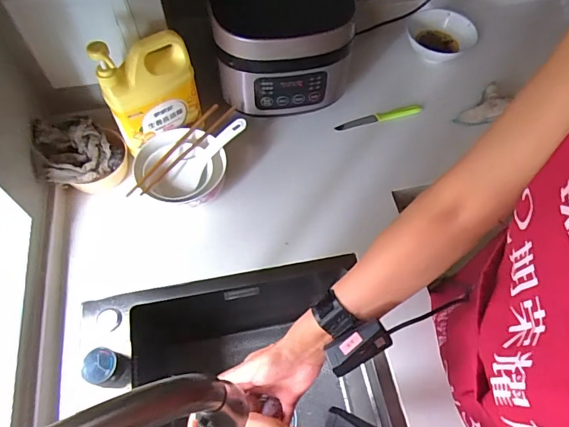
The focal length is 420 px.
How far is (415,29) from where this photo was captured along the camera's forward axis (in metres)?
0.957

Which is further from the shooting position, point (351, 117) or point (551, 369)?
point (351, 117)

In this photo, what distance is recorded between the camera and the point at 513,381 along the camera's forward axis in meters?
0.280

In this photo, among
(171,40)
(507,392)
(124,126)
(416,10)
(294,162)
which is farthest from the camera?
(416,10)

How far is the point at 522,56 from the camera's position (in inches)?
46.35

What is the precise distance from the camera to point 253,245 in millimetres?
726

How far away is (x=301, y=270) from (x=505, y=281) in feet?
1.319

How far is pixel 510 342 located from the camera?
1.020 feet

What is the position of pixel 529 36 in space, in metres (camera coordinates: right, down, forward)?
(0.666, -0.481, 1.152)

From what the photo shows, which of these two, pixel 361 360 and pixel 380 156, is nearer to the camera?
pixel 361 360

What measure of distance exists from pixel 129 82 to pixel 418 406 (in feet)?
2.083

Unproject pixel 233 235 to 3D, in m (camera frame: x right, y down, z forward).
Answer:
(-0.087, 0.038, 0.732)

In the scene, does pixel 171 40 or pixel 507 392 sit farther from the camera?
pixel 171 40

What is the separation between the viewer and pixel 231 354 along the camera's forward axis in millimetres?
833

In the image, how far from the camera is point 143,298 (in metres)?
0.677

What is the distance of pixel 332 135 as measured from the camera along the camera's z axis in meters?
0.856

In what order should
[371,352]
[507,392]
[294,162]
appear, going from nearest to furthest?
1. [507,392]
2. [371,352]
3. [294,162]

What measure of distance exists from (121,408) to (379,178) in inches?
26.50

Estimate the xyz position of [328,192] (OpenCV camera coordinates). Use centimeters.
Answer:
(8.5, -4.1, 81.7)

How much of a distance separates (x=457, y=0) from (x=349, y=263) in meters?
0.775

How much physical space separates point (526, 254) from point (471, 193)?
88 mm

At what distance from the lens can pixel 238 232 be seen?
73.6 cm

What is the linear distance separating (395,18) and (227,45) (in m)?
0.537
